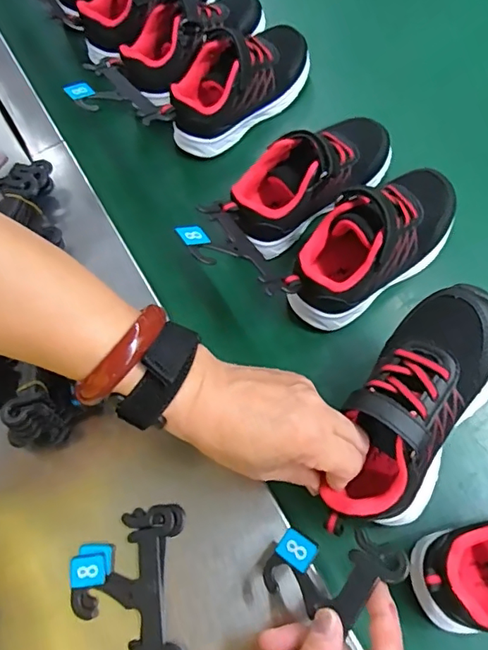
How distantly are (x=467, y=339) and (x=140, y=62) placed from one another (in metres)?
0.405

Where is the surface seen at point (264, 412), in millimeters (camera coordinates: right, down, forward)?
(11, 50, 290)

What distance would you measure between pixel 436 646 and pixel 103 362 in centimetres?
28.6

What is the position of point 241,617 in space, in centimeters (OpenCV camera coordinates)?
(-0.2, 19.5, 33.8)

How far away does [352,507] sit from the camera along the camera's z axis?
319 millimetres

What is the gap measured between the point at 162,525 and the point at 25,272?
0.664 ft

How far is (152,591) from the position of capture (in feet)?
1.120

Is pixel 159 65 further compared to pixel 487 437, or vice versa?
pixel 159 65

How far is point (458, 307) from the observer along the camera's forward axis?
322 mm

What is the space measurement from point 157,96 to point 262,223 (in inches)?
8.11

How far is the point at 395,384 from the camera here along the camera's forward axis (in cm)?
31.8

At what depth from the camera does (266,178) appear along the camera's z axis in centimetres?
45.9

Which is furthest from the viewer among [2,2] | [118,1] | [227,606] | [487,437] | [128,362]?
[2,2]

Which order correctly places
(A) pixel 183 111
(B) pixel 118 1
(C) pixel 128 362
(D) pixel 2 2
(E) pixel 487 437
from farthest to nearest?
(D) pixel 2 2 → (B) pixel 118 1 → (A) pixel 183 111 → (E) pixel 487 437 → (C) pixel 128 362

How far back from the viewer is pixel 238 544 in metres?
0.357

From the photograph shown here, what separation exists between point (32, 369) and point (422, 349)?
0.283 meters

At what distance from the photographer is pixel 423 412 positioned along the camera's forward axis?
0.301 metres

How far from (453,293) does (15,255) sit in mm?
260

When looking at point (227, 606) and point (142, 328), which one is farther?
point (227, 606)

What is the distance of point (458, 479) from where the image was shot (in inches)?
14.79

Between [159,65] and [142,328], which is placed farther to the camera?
[159,65]

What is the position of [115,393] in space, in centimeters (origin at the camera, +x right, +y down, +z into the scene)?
(-7.1, 3.8, 28.2)

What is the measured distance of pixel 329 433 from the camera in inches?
11.49
